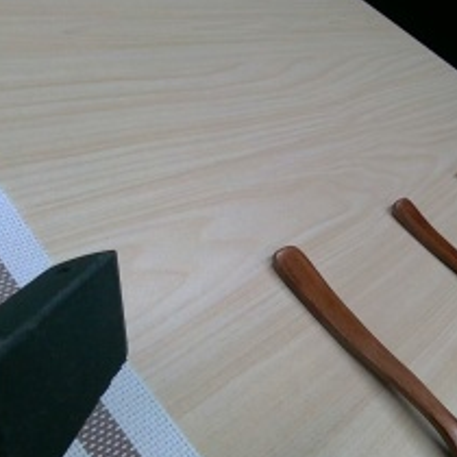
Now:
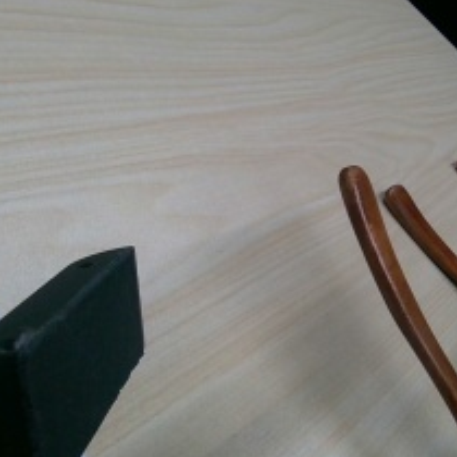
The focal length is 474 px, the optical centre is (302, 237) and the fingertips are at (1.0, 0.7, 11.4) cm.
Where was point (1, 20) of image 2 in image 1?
[72, 107]
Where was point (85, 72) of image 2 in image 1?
[138, 138]
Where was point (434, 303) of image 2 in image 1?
[443, 295]
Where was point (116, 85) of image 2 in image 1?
[162, 145]
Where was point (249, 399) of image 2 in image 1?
[289, 376]
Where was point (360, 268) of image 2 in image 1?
[373, 272]
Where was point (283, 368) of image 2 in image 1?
[314, 353]
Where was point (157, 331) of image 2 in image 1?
[213, 330]
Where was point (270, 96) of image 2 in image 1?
[287, 137]
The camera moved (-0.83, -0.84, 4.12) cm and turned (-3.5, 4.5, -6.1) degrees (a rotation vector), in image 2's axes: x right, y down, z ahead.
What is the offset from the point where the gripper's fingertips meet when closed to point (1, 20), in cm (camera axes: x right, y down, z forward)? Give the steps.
Match in image 1: (72, 107)
Lens distortion: small
Without the rotation = (72, 107) rotated by (3.5, -4.5, 6.1) degrees = (37, 42)
Disparity in x = 37 - 1 = 36 px
Pixels from centre = 37 - 302 = -265 px
Depth = (focal length * move right - pixels from centre * move ahead) / disparity = (474 * (-0.83) - (-265) * 4.12) / 36 = (-393.42 - (-1091.8)) / 36 = 698.38 / 36 = 19.4 cm
Right of the camera: about -12.5 cm
Down from the camera: about -9.0 cm
From the fingertips = (right, down, depth) - fingertips = (-12.5, -9.0, 19.4) - (1.0, 0.7, 11.4) = (-13.5, -9.7, 8.0) cm
Between the fingers? no
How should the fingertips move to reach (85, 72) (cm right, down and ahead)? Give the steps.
Match in image 1: (138, 138)
Lens distortion: small
Without the rotation = (138, 138) rotated by (3.5, -4.5, 6.1) degrees = (106, 84)
Disparity in x = 106 - 85 = 21 px
Pixels from centre = 106 - 302 = -196 px
Depth = (focal length * move right - pixels from centre * move ahead) / disparity = (474 * (-0.83) - (-196) * 4.12) / 21 = (-393.42 - (-807.52)) / 21 = 414.1 / 21 = 19.7 cm
Right of the camera = (x - centre x) * depth / focal length = (85 - 302) * 19.7 / 474 = -9.0 cm
Down from the camera = (y - centre y) * depth / focal length = (72 - 237) * 19.7 / 474 = -6.9 cm
From the fingertips = (right, down, depth) - fingertips = (-9.0, -6.9, 19.7) - (1.0, 0.7, 11.4) = (-10.0, -7.6, 8.3) cm
Between the fingers? no
